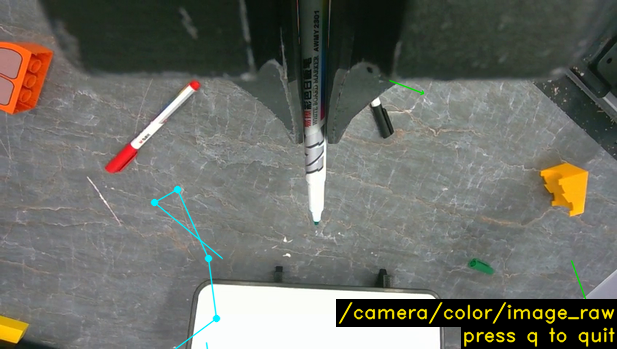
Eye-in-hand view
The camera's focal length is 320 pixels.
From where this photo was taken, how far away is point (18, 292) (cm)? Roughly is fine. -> 40cm.
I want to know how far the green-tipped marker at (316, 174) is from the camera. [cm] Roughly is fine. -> 15cm.
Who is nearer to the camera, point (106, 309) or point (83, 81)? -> Point (83, 81).
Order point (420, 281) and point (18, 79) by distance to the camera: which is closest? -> Point (18, 79).
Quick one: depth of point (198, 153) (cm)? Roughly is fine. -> 35cm.
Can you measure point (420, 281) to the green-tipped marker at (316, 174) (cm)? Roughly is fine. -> 40cm.
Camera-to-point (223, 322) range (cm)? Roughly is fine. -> 33cm.
